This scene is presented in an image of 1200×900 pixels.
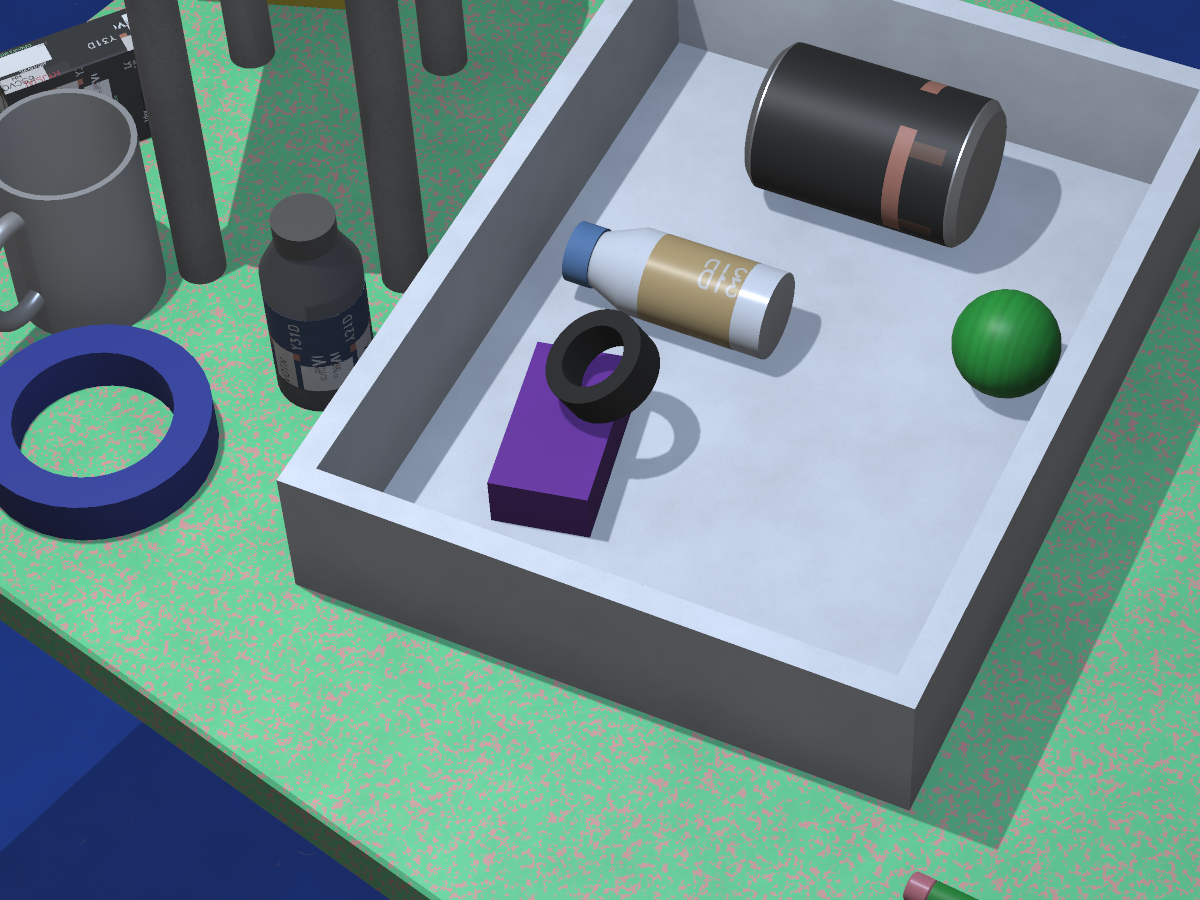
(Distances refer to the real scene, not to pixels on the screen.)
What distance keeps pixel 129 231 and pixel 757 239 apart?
1.000ft

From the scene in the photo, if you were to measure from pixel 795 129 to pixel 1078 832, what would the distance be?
0.381 metres

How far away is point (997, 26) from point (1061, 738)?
0.374m

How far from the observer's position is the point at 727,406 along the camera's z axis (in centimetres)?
157.9

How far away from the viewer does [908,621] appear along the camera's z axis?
1495 mm

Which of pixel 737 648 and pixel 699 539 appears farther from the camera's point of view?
pixel 699 539

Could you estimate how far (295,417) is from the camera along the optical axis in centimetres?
159.0

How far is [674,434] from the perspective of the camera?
1.570 meters

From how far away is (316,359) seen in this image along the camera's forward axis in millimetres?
1563

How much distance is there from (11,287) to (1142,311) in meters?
0.548

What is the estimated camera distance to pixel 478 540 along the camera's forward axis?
144.3 cm

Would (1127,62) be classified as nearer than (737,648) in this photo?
No

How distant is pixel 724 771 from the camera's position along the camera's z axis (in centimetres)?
145.2

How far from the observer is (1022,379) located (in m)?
1.545

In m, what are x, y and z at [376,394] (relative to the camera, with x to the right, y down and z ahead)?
(-0.100, -0.025, 1.509)

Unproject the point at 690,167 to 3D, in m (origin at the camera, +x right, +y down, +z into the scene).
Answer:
(0.045, -0.141, 1.680)

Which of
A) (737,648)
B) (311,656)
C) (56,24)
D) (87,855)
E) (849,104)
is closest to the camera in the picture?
(737,648)
